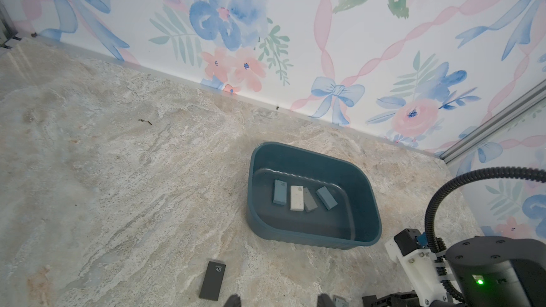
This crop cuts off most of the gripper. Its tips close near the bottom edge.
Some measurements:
The image puts the box seen at (254, 161) at a depth of 34 cm.
The side offset from the fingertips to the box seen at (254, 161) works out to 4 cm left.
